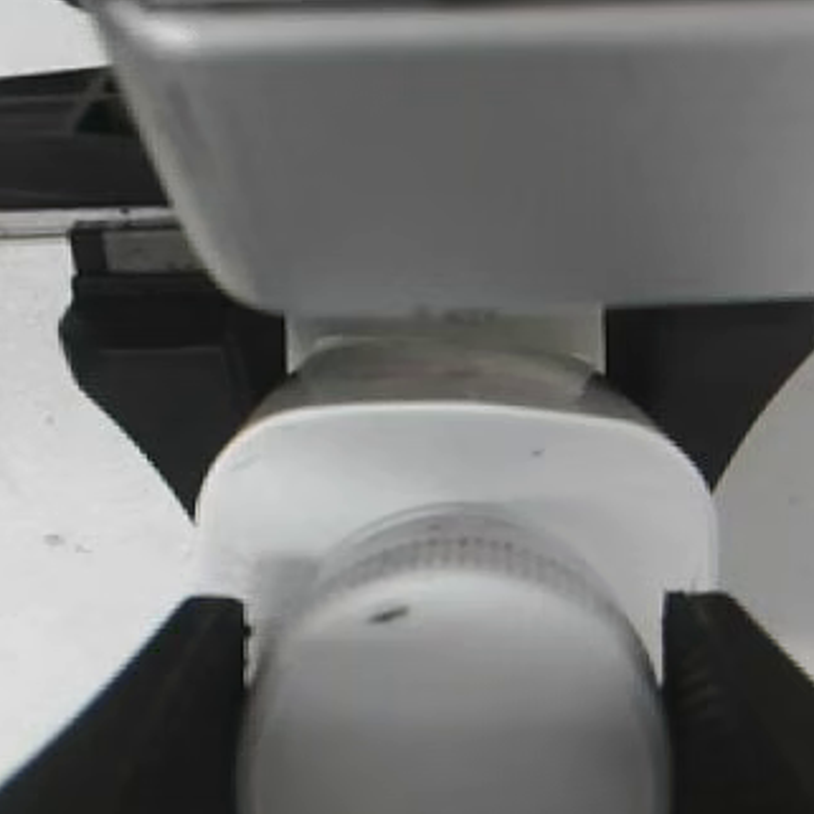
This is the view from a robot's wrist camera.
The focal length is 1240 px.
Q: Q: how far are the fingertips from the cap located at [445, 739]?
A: 18mm
